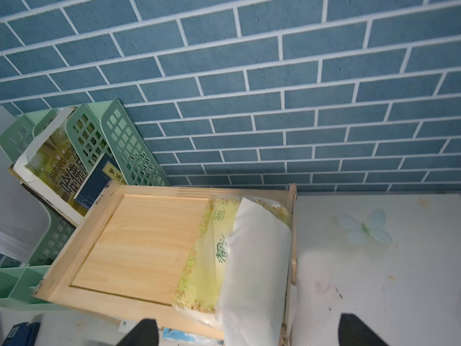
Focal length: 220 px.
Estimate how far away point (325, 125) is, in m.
0.44
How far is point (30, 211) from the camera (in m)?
0.50
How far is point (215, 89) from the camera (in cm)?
42.2
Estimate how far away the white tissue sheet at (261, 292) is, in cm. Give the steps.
Actual size ≈ 5.8 cm
Endpoints: (221, 286), (284, 296)
Apparent size = √((284 - 221)² + (296 - 286)²) = 64 px
Distance = focal length × actual size / apparent size = 220 × 5.8 / 64 = 19.9 cm
